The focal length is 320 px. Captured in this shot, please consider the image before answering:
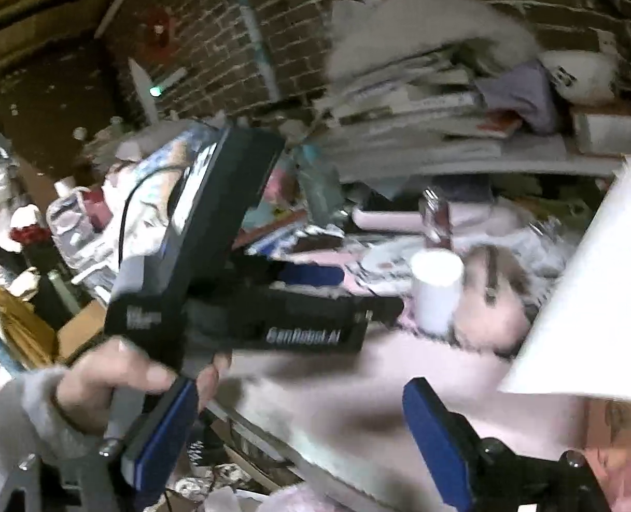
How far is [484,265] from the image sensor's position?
8.71 inches

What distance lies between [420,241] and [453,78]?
0.796ft

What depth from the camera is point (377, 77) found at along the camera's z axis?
1.254 ft

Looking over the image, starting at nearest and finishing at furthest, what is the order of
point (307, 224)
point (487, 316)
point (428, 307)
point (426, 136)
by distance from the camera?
point (487, 316)
point (428, 307)
point (426, 136)
point (307, 224)

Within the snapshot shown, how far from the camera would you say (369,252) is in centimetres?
34.7

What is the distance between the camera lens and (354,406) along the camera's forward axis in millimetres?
191

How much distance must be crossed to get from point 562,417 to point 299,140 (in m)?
0.560

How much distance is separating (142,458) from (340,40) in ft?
2.028

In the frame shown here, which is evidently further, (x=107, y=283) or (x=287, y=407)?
(x=107, y=283)

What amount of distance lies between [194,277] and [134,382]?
2.27 inches

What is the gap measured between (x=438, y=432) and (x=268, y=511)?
0.345 meters

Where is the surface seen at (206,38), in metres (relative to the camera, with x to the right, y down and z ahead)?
(-0.351, -0.759, 0.848)

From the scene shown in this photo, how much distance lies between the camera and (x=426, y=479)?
13.5cm

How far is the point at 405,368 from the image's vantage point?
0.678 feet

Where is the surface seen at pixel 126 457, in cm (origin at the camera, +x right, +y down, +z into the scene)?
(-4.9, 5.1, 5.9)

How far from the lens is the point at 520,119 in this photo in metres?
0.313

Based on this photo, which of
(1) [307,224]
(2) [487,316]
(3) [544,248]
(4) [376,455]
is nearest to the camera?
(4) [376,455]

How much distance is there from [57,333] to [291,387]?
1.573 m

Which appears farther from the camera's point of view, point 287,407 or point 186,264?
point 287,407

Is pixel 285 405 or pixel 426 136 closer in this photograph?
pixel 285 405

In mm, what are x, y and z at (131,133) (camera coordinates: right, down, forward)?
(-827, -592, 1207)

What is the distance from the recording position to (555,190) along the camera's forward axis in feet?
1.037

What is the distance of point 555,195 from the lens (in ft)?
1.037
